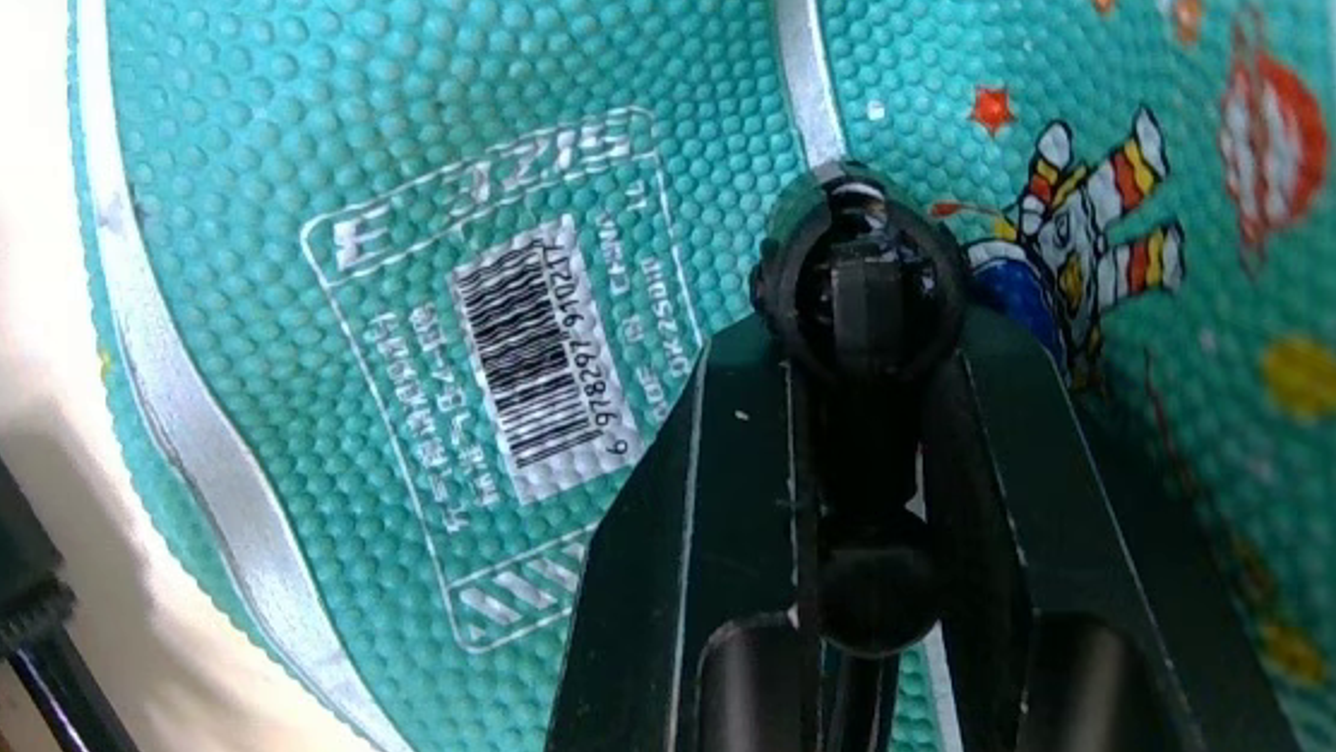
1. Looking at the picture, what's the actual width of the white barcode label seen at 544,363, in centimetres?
1.3 centimetres, roughly.
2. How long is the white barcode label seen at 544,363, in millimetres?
It measures roughly 25 millimetres.
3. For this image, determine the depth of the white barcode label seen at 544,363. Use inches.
Around 3.6 inches.
